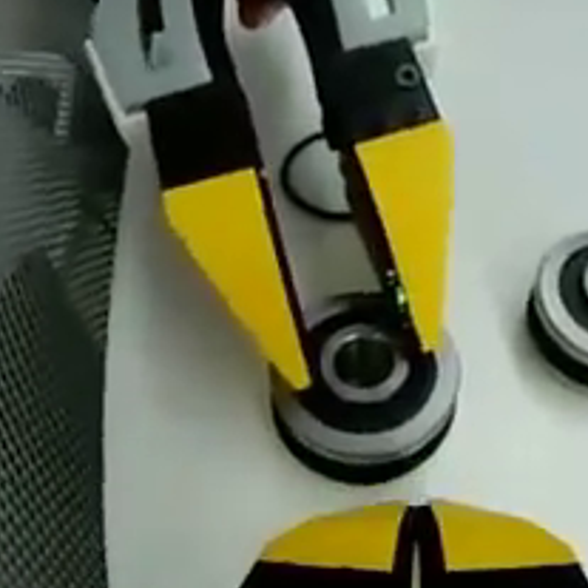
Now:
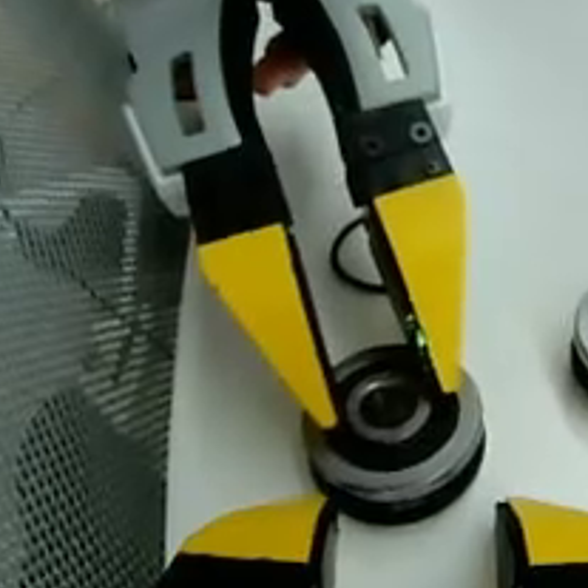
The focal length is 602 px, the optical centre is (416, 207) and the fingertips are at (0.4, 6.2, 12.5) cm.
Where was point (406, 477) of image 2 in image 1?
[380, 441]
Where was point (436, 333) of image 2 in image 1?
[417, 291]
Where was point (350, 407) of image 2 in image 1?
[324, 363]
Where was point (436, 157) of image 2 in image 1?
[422, 102]
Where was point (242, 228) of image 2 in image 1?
[211, 173]
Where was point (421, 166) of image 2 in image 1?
[407, 112]
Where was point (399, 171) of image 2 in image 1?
[382, 117]
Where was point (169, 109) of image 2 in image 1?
[133, 41]
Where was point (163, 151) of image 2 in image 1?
[125, 87]
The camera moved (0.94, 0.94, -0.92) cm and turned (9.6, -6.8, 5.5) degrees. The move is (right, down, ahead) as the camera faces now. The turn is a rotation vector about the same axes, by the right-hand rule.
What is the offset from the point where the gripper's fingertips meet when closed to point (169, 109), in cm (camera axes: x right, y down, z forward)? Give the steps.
Match in image 1: (133, 41)
Lens distortion: too large to triangulate
Estimated depth ~ 13.6 cm
Right of the camera ~ -6.0 cm
Down from the camera ~ -2.4 cm
Offset = (right, down, depth) - fingertips = (-6.0, -2.4, 13.6) - (0.4, 6.2, 12.5) = (-6.4, -8.6, 1.1) cm
Is that point where the fingertips would close? no
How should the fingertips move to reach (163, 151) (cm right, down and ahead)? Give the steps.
Match in image 1: (125, 87)
Lens distortion: too large to triangulate
Estimated depth ~ 13.5 cm
Right of the camera ~ -6.1 cm
Down from the camera ~ -1.3 cm
Offset = (right, down, depth) - fingertips = (-6.1, -1.3, 13.5) - (0.4, 6.2, 12.5) = (-6.5, -7.5, 1.0) cm
Is that point where the fingertips would close? no
